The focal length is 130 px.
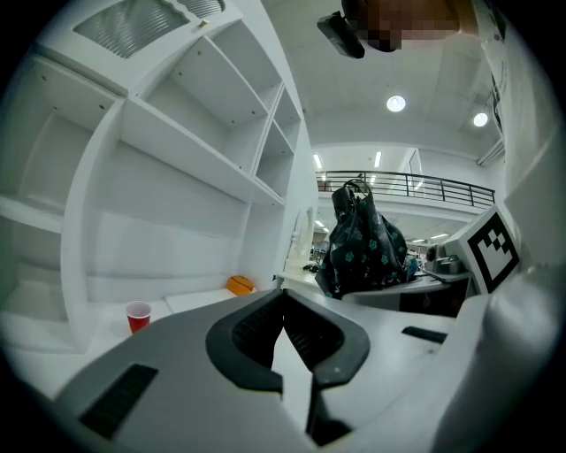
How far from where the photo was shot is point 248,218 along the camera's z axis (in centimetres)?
79.9

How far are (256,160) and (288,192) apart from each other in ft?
1.017

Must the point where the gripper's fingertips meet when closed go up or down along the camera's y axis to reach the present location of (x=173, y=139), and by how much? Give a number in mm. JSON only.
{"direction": "up", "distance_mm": 274}

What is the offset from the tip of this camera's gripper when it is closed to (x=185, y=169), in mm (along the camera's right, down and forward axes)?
(-386, -277, 310)

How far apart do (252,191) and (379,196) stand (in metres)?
4.687

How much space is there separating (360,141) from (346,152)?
2.186ft

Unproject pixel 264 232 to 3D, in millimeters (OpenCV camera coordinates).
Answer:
(-105, 26, 739)

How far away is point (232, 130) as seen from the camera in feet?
1.776

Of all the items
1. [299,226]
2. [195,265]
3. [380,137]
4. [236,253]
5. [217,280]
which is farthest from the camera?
[380,137]

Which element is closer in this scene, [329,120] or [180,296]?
[180,296]

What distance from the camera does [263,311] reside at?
0.082 m

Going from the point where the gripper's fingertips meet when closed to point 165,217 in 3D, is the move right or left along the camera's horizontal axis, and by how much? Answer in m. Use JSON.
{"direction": "left", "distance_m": 0.456}

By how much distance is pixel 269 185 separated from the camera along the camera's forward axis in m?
0.755

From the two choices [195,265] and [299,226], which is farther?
[299,226]

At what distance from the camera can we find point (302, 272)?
1496 mm

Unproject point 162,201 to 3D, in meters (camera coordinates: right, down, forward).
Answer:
(-0.450, -0.098, 0.389)

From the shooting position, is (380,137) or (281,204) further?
(380,137)

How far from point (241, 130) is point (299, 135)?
42.4cm

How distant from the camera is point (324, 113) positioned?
3.668 m

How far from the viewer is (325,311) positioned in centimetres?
7.0

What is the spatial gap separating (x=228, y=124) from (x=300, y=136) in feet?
1.591

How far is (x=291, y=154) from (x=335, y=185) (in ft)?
13.863

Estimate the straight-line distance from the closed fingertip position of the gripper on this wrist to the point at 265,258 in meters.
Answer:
0.624

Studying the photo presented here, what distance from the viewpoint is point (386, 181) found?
3854 millimetres

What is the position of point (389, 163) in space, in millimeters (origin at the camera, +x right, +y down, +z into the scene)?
(3983, -2430, 3955)

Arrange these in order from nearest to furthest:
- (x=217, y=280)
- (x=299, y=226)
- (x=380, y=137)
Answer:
1. (x=217, y=280)
2. (x=299, y=226)
3. (x=380, y=137)

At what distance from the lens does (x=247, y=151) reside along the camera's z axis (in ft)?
1.509
